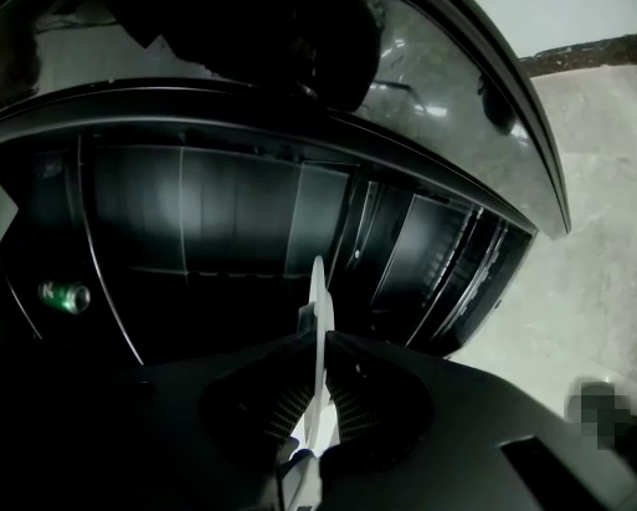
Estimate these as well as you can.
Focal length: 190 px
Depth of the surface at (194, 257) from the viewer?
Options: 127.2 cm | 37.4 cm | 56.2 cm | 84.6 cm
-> 37.4 cm
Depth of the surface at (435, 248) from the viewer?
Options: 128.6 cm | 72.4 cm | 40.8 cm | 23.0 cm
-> 40.8 cm
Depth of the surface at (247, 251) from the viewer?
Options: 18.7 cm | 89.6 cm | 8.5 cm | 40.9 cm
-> 40.9 cm
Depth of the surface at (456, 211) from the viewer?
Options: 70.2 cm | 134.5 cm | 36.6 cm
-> 36.6 cm
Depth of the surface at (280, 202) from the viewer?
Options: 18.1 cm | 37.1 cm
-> 37.1 cm
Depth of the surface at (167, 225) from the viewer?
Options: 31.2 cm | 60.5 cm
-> 31.2 cm
